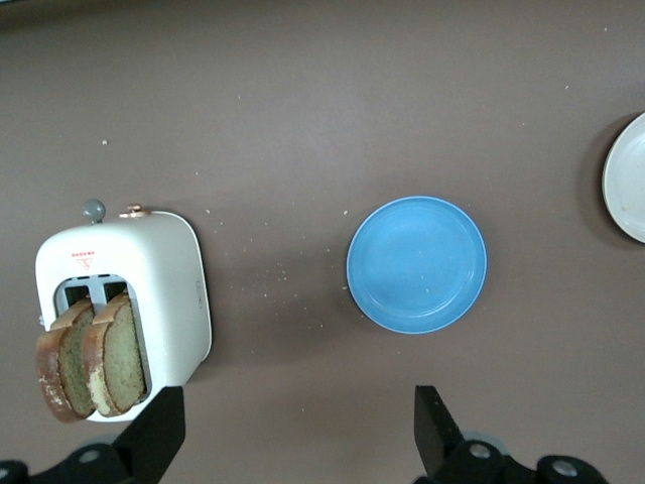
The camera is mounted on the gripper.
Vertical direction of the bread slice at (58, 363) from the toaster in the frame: down
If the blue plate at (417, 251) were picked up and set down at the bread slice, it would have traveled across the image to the left.
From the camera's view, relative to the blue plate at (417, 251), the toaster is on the left.
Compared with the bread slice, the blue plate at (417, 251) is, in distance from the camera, farther.
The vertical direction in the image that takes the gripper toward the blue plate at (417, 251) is up.
